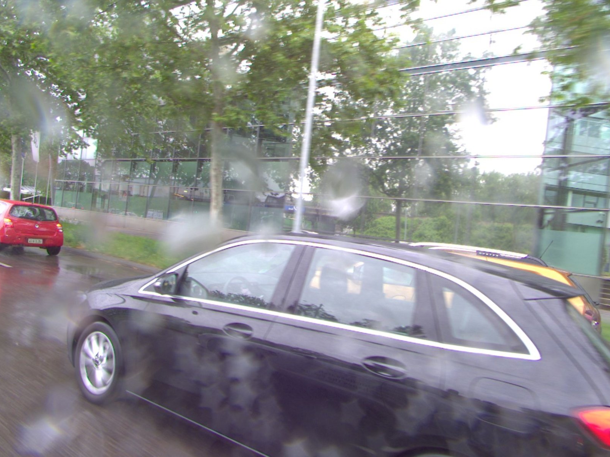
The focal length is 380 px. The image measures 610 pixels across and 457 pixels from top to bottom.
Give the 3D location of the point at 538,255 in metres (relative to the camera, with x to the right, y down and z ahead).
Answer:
(9.47, 1.07, 15.08)

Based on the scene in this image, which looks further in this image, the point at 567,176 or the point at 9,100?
the point at 9,100

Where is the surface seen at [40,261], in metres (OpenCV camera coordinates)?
(-7.41, 0.90, 10.67)

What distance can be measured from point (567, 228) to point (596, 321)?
1568 centimetres

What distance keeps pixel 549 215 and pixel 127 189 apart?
2879 cm

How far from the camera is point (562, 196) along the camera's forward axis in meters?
14.7

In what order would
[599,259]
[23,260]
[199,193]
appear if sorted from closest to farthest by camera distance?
[23,260]
[599,259]
[199,193]

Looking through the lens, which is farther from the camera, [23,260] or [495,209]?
[495,209]

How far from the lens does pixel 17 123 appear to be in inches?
672

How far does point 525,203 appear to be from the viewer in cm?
1542

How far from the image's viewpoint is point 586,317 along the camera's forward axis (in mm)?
1718

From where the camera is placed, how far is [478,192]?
648 inches

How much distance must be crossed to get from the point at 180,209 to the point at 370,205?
2839 centimetres

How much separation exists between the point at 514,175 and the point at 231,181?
99.5 ft

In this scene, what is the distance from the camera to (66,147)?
24347mm

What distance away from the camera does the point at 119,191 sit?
1955 inches

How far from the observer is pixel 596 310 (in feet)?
5.61

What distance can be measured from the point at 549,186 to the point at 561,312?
1593 cm

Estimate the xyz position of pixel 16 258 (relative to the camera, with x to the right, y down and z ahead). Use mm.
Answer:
(-7840, 793, 10339)

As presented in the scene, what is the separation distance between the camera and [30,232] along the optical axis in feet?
34.8

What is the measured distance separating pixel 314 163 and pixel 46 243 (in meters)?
8.24

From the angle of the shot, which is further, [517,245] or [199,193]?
[199,193]

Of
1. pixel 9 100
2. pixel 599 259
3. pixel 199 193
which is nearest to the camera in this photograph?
pixel 599 259
